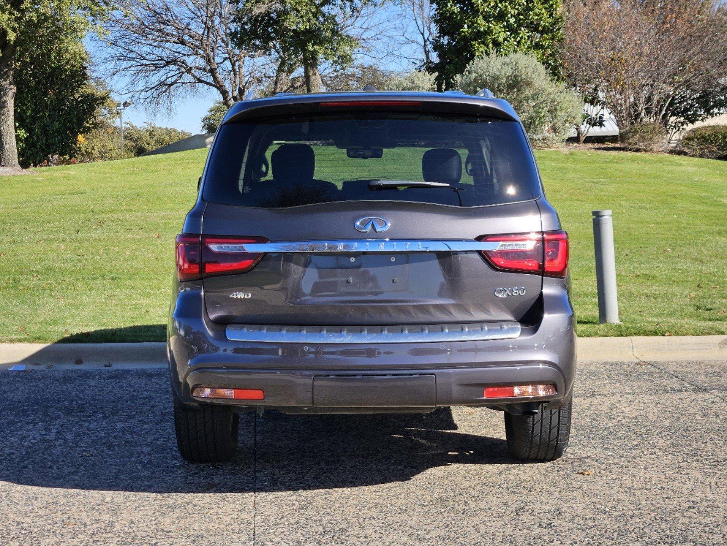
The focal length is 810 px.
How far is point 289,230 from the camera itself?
3.62m

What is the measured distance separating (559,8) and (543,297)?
2797 centimetres

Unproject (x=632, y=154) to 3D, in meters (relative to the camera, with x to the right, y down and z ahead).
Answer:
(8.53, -3.78, 25.77)

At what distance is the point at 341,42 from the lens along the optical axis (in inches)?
1193

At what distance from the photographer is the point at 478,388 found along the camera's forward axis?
3580 mm

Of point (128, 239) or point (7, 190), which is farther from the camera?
point (7, 190)

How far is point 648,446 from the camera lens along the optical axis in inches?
187

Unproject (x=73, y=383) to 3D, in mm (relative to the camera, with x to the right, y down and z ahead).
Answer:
(-2263, 860, 6332)

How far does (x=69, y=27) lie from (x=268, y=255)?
24067 millimetres

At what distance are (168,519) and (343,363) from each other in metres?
1.11

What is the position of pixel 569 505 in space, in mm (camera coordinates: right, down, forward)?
(973, 1101, 3842)

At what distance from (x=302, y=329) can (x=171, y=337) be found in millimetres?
702

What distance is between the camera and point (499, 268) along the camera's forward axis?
3.66m

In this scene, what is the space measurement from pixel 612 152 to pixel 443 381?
24234 millimetres

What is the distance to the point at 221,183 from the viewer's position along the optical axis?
3848mm

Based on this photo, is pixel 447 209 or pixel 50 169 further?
pixel 50 169

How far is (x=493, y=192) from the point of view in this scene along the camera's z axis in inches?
149

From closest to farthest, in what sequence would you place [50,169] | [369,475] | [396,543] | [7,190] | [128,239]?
[396,543] < [369,475] < [128,239] < [7,190] < [50,169]

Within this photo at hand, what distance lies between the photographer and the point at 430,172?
3834mm

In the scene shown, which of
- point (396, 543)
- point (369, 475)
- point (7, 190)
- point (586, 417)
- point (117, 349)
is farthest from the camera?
point (7, 190)

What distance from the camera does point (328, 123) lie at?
155 inches

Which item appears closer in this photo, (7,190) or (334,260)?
(334,260)

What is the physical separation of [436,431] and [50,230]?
11454 mm
